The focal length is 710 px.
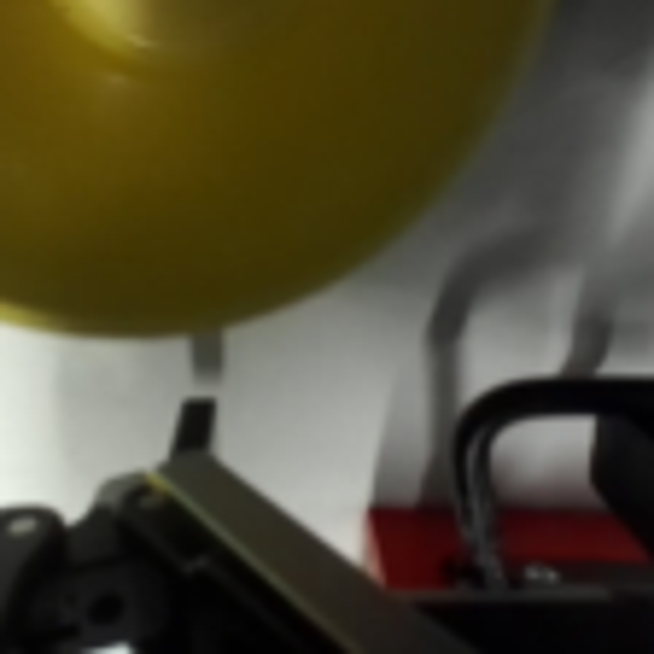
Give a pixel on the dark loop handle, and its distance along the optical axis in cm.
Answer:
(586, 411), 14.1 cm

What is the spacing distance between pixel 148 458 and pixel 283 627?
0.378ft

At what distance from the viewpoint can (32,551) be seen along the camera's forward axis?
0.093 meters

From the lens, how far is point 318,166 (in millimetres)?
88

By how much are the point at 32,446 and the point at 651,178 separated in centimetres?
16.5

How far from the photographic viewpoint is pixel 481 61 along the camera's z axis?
2.74 inches

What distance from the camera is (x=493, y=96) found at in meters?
0.066

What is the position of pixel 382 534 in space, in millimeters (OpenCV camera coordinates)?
(15, 57, 198)

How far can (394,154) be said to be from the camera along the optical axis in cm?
7.7

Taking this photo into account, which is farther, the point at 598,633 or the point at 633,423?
the point at 633,423

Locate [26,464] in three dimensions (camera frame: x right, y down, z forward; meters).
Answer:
(-0.082, 0.037, 0.186)

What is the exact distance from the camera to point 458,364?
182mm

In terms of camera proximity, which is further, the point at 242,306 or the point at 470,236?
the point at 470,236

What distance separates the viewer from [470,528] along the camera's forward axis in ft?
0.502

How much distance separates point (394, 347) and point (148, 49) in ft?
0.294

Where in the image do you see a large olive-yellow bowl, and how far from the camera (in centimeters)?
(108, 125), 11.2 centimeters

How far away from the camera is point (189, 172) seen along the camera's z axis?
10.1 cm

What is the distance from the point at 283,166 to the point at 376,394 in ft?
0.329
